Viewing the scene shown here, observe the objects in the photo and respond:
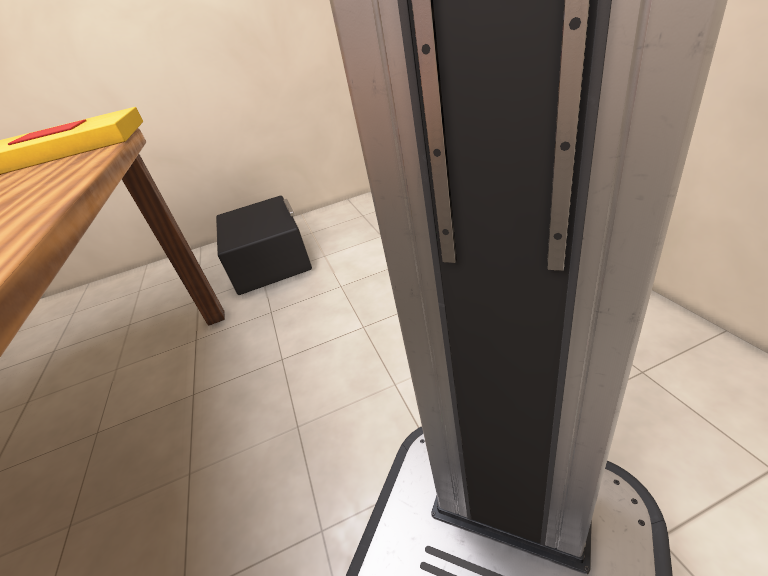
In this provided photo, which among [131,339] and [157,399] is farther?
[131,339]

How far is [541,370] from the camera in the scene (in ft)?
1.134

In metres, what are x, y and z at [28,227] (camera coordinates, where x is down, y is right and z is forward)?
(-0.088, -0.514, 0.565)

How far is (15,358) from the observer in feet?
5.428

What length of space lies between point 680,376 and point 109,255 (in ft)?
8.254

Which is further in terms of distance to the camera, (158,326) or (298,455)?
(158,326)

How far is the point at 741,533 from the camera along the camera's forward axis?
0.724 metres

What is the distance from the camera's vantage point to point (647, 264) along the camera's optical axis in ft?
0.831

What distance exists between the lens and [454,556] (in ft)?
1.846

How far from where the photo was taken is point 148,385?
1360 mm

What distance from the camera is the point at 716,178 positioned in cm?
98.4

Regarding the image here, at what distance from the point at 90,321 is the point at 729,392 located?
7.680 ft

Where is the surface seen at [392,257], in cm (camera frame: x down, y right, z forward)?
(-2.6, 0.7, 33.7)

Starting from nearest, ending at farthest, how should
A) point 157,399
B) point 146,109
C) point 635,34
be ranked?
1. point 635,34
2. point 157,399
3. point 146,109

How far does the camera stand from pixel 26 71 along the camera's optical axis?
1.633 metres

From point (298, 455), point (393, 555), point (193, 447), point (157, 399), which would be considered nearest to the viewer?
point (393, 555)

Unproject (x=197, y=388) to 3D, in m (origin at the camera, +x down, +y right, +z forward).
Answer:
(0.335, -0.622, 1.303)

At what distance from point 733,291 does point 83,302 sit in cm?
259.9

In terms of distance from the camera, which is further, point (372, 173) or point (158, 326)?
point (158, 326)

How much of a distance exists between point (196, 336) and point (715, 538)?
1.606 metres

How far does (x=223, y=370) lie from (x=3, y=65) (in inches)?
62.26

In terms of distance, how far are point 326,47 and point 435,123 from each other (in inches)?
81.92

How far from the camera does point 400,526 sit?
0.610 m
